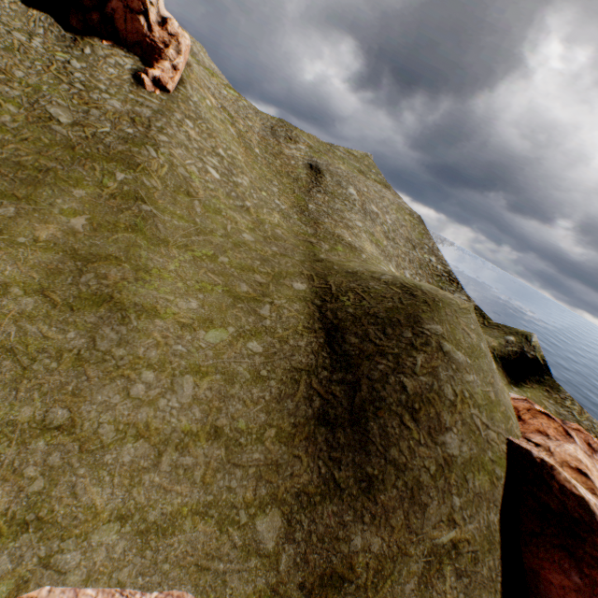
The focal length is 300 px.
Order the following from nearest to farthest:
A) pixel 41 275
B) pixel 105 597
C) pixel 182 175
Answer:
pixel 105 597 < pixel 41 275 < pixel 182 175

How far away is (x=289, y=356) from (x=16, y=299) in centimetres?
1402

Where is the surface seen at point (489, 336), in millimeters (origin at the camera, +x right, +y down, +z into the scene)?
(23748, 4726, 37344)

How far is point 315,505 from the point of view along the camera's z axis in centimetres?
1432

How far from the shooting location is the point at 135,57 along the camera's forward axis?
31.4 m

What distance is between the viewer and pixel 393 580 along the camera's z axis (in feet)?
44.4

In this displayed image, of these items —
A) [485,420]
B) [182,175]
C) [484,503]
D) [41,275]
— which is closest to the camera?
[41,275]

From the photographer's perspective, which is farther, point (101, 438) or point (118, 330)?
point (118, 330)

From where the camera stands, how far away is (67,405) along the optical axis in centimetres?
1272

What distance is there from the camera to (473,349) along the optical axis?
21219mm

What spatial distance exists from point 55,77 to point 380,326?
33200 millimetres

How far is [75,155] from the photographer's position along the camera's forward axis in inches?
835

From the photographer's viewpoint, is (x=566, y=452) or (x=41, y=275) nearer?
(x=41, y=275)

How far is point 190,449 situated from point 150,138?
24803 mm

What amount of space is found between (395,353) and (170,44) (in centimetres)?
3903

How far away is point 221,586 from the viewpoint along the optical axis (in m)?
11.8

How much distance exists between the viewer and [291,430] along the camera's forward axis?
16.2 metres

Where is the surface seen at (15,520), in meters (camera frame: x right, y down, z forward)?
(-9.68, 7.58, 10.21)

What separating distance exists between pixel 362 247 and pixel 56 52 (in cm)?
3404

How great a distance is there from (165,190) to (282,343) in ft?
50.5

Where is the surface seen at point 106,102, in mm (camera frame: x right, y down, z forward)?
(-16728, -17052, 25922)

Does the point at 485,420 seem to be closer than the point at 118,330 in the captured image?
No

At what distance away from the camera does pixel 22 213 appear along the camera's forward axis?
1678cm
